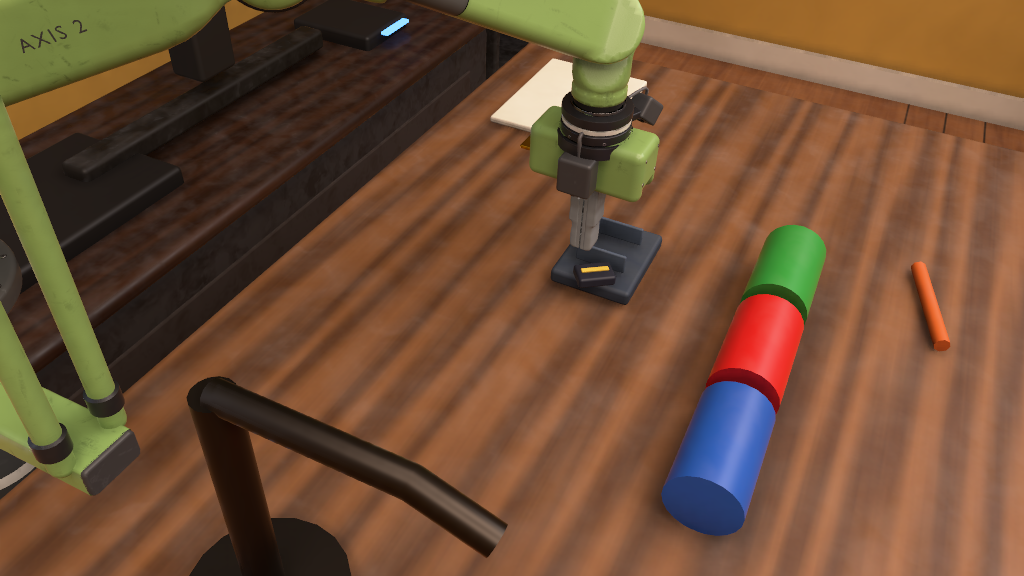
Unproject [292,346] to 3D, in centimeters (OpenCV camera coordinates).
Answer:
(-21.4, 5.7, 80.5)

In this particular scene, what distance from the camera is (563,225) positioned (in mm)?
977

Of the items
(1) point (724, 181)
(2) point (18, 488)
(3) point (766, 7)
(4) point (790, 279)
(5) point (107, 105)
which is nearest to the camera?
(2) point (18, 488)

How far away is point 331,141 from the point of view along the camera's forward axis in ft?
5.497

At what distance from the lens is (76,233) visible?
4.375ft

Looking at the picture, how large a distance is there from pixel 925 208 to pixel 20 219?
985 millimetres

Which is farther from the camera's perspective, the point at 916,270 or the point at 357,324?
the point at 916,270

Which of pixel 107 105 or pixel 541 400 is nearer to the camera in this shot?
pixel 541 400

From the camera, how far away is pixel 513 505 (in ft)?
2.218

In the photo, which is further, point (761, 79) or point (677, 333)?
point (761, 79)

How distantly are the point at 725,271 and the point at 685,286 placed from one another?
2.26 inches

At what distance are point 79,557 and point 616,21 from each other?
0.586 m

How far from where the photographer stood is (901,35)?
291.1 centimetres

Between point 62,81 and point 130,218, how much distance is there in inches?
36.87

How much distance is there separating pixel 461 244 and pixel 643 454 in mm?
341

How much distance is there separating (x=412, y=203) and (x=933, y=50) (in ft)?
8.483

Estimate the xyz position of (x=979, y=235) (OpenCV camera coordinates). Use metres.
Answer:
(0.566, -0.064, 0.997)

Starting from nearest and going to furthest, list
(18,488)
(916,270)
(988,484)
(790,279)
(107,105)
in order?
1. (18,488)
2. (988,484)
3. (790,279)
4. (916,270)
5. (107,105)

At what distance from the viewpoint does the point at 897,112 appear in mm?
2952

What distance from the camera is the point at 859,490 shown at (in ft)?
2.303

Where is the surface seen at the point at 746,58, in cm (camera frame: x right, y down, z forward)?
(90.2, -88.3, 316.9)

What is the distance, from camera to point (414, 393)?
0.765m

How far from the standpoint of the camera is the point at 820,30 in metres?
3.020
